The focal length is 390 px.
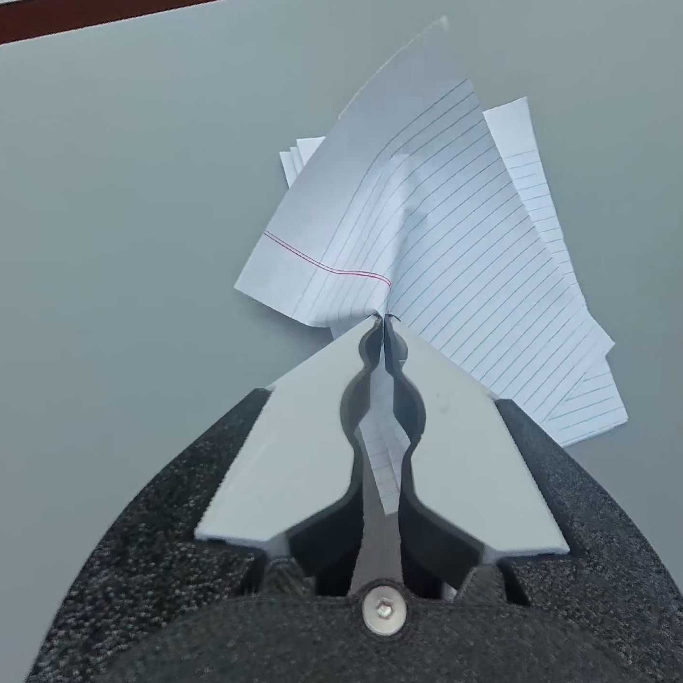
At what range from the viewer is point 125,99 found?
19.9 centimetres

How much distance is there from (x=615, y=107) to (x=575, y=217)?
0.08 m

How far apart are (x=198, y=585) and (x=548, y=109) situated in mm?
279

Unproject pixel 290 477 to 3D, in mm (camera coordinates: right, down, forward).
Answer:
(-9, 27, 75)

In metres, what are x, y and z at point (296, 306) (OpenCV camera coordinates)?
(-0.019, -0.015, 0.180)

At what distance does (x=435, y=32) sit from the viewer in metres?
0.22

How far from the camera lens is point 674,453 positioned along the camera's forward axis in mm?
188

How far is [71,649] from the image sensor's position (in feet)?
0.17

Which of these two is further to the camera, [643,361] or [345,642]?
[643,361]

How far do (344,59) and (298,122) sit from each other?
0.05 metres

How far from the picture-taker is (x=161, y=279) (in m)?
0.18

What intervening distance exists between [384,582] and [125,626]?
12.2cm

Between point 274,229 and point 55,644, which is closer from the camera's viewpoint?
point 55,644

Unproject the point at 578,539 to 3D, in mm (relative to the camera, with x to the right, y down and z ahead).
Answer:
(40, 33, 59)

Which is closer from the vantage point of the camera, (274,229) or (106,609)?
(106,609)

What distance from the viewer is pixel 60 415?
0.17 meters

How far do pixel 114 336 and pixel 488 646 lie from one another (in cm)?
17.9

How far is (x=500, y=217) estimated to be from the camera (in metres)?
0.20

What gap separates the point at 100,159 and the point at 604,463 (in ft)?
0.93

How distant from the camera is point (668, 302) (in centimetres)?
20.6

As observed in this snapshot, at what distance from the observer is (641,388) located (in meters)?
0.19
